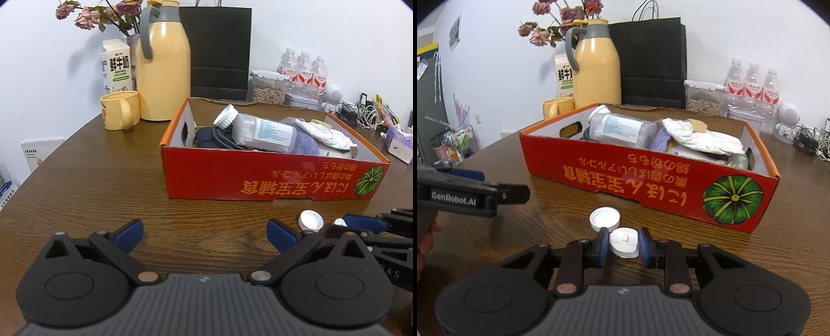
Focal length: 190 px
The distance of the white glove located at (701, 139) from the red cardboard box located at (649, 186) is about 0.082m.
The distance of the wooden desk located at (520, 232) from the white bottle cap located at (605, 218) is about 0.095m.
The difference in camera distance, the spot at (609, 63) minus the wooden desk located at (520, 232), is 0.249m.
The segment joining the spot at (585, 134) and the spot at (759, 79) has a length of 0.568m.
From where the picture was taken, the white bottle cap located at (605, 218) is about 0.188m away.
